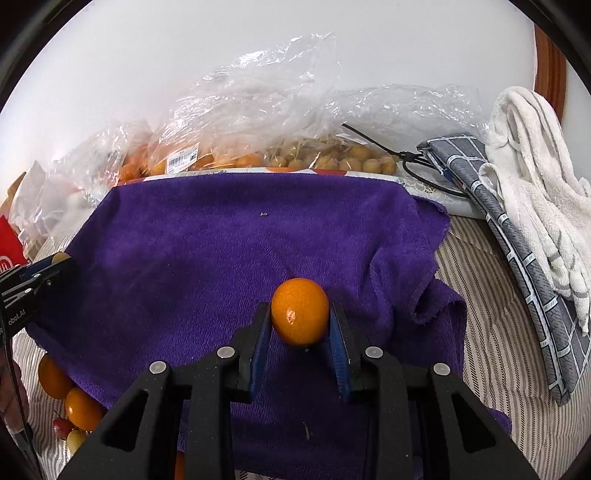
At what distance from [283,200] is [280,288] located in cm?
10.2

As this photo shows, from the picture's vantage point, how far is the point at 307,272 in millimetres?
157

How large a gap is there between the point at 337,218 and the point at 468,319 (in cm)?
13.5

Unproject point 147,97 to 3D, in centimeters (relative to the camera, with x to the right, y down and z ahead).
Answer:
(-26.4, -26.8, 26.0)

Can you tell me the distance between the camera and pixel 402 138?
0.236 m

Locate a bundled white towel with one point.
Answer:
(543, 185)

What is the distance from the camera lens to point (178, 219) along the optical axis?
204 mm

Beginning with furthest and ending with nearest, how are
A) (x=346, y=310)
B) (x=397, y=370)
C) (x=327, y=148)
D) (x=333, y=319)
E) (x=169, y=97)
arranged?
1. (x=169, y=97)
2. (x=327, y=148)
3. (x=346, y=310)
4. (x=333, y=319)
5. (x=397, y=370)

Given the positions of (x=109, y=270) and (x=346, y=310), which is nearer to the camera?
(x=346, y=310)

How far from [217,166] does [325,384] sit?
0.798 feet

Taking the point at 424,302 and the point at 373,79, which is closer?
the point at 424,302

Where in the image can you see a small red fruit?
(62, 427)

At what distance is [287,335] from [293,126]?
0.745 feet

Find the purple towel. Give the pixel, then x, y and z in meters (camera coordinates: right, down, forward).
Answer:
[222,251], at (-0.062, 0.000, 0.175)

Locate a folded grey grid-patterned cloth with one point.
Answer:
(517, 240)

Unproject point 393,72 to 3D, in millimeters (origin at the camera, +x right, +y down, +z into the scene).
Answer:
(116, -221, 198)

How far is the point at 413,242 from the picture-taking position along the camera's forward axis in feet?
0.450

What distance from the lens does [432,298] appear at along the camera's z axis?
0.345 feet

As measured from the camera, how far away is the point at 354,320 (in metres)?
0.131

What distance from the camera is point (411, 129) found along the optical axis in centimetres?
21.4

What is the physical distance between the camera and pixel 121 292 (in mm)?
147
